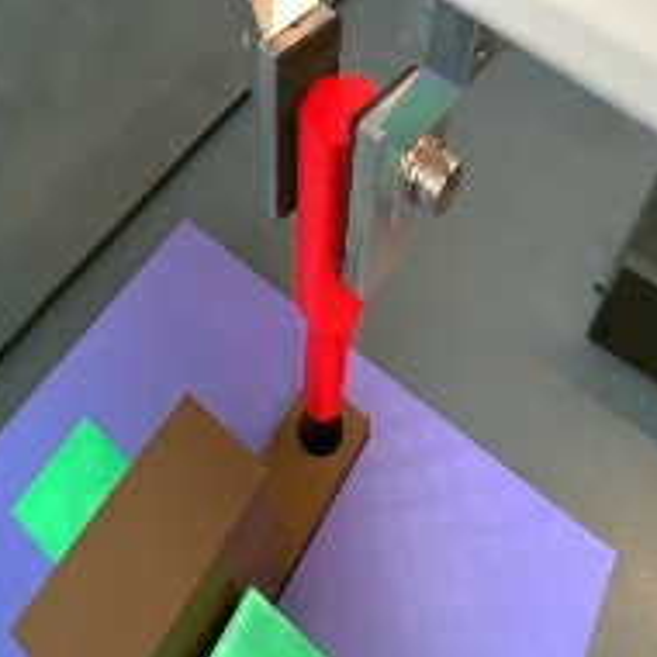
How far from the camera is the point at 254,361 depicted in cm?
24.9

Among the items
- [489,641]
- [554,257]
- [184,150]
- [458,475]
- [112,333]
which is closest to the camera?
[489,641]

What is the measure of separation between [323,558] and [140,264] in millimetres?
205

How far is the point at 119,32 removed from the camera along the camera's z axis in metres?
0.350

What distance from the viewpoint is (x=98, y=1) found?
0.341 meters

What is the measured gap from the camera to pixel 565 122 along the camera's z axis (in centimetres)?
41.3

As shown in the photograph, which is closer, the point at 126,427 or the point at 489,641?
the point at 489,641

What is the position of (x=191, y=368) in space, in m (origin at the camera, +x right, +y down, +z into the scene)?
(-0.063, 0.014, 0.246)

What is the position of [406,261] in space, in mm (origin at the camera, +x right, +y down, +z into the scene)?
(49, -32, 349)

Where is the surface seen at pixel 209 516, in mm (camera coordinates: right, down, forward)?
(-30, 35, 134)

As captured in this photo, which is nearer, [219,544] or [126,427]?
[219,544]

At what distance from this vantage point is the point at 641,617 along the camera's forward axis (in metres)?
0.256

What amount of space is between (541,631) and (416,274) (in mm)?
181

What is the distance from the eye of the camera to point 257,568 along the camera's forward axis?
165 millimetres

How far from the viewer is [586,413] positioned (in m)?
0.303

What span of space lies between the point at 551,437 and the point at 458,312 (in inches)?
2.93

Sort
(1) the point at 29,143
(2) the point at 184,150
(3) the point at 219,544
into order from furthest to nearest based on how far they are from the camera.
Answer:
(2) the point at 184,150, (1) the point at 29,143, (3) the point at 219,544

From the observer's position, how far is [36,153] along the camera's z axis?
31.7 cm

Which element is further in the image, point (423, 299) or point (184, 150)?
point (184, 150)

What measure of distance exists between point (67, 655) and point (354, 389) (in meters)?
0.148

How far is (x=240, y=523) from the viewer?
138 mm

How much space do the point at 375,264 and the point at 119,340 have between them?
15.7cm
